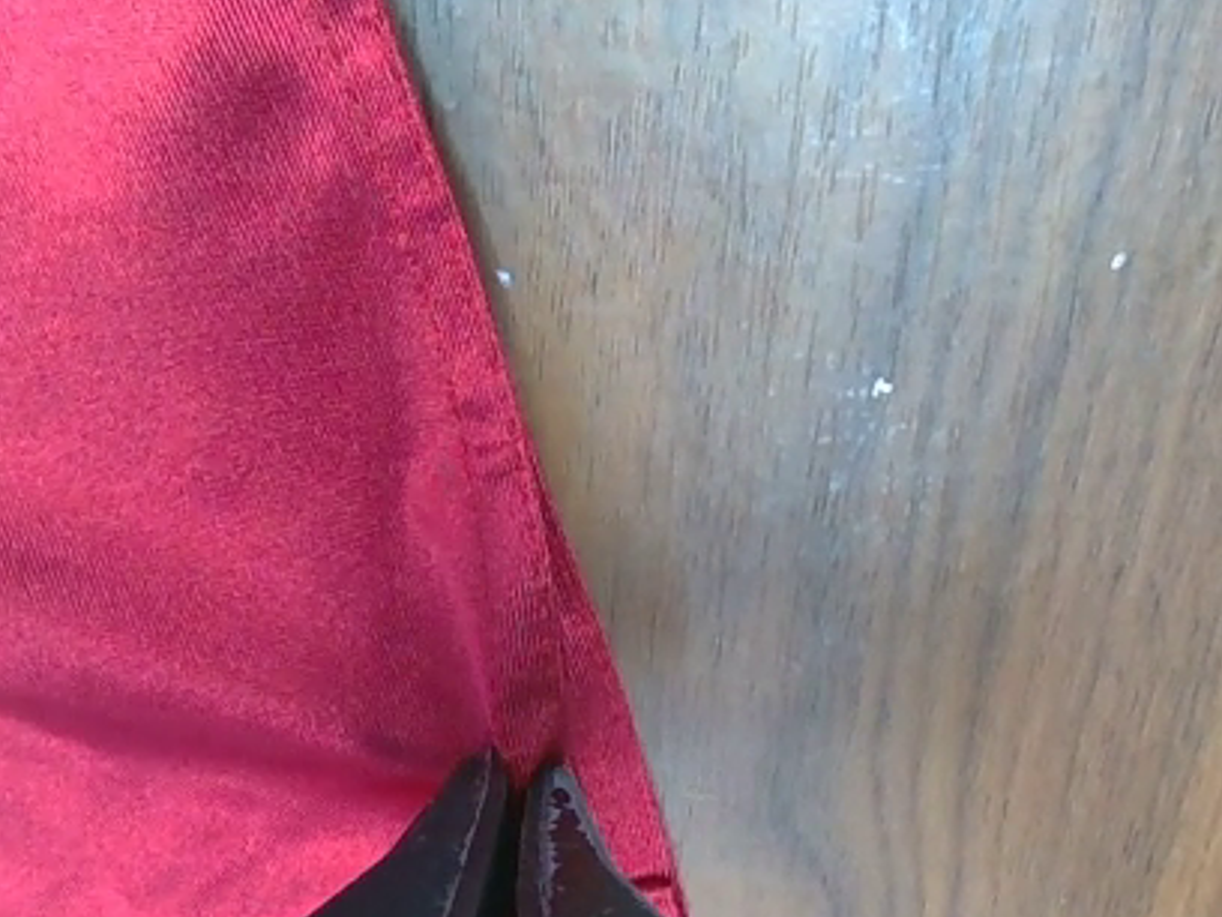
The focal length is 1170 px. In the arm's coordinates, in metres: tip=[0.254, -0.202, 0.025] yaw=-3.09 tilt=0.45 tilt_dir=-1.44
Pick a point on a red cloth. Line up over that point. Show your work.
Red cloth: at (88, 552)
Spot straight below the gripper: (525, 738)
Offset right in the image ≈ -0.054 m
Offset up in the image ≈ 0.029 m
Image right, in the arm's axes = (cos(yaw), sin(yaw)) = (cos(-3.09), sin(-3.09)) = (-0.999, -0.052)
Image up, in the arm's axes = (-sin(yaw), cos(yaw)) = (0.052, -0.999)
Move = offset right × image right + offset up × image up = -0.054 × (-0.999, -0.052) + 0.029 × (0.052, -0.999) = (0.055, -0.026) m
Target = tip + move = (0.254, -0.202) + (0.055, -0.026) = (0.309, -0.228) m
Length of the move = √(0.055² + (-0.026)²) = 0.061 m
Lined up already (within 0.02 m)? 0.061 ≥ 0.02, so no
